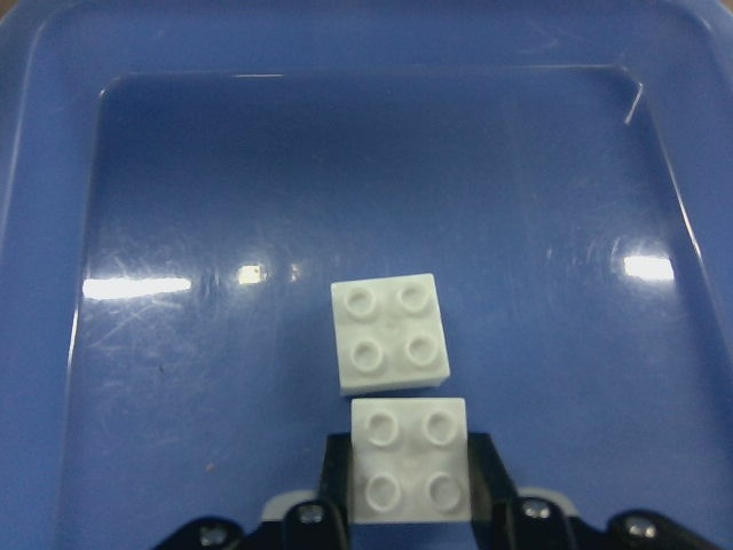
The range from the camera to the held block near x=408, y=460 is 14 cm.
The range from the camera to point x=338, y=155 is 20 cm.
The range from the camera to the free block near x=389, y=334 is 16 cm.
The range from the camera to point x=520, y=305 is 18 cm.
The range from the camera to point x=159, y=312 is 17 cm.
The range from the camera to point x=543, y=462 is 17 cm.
